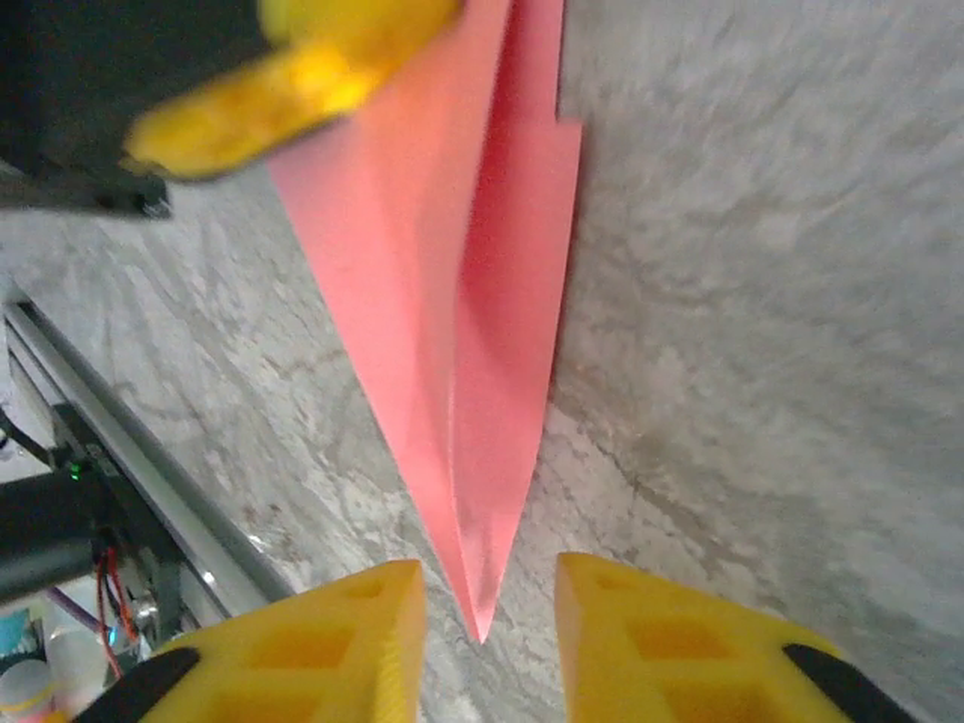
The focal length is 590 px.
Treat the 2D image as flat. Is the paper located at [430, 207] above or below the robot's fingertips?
The paper located at [430, 207] appears above the robot's fingertips in the 2D image.
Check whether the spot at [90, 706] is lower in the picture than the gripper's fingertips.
Yes.
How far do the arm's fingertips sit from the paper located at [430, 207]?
About 7.1 centimetres straight-line.
